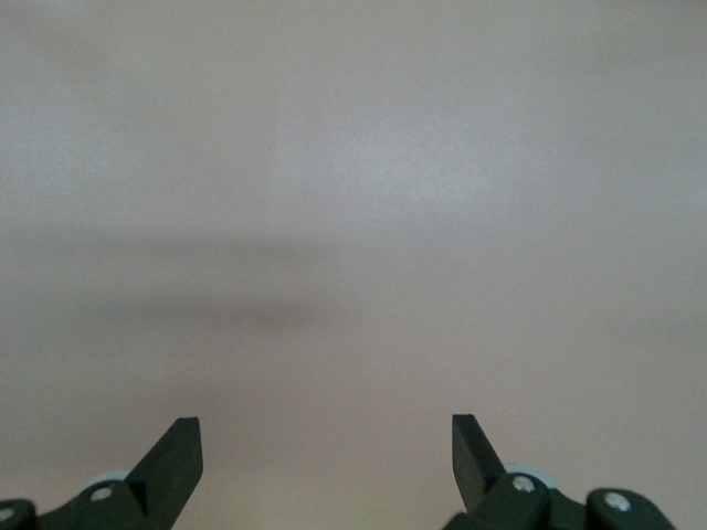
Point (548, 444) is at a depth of six hundred sixty-six millimetres.
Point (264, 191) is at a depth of five hundred ninety-six millimetres.
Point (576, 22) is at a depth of five hundred seventy-six millimetres.
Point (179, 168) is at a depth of five hundred eighty-eight millimetres.
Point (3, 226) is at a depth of five hundred ninety-two millimetres.
